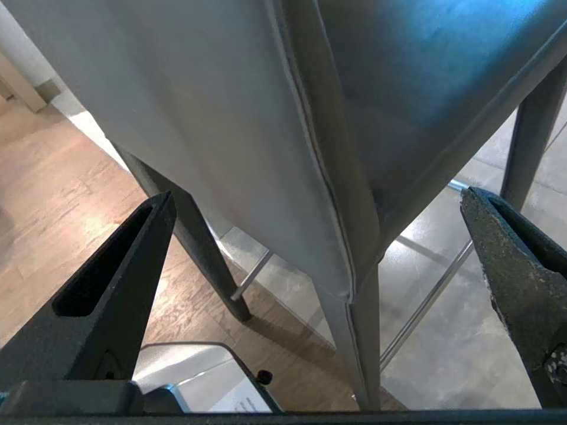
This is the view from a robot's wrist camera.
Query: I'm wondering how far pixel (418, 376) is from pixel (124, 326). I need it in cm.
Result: approx 74 centimetres
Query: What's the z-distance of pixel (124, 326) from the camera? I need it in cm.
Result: About 9 centimetres from the camera.
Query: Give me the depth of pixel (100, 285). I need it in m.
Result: I'd say 0.09 metres.
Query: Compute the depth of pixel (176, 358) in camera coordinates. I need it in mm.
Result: Estimated at 605 millimetres.
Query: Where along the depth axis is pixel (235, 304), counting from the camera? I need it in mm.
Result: 811 millimetres.
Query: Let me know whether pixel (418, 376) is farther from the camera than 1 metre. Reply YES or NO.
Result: NO
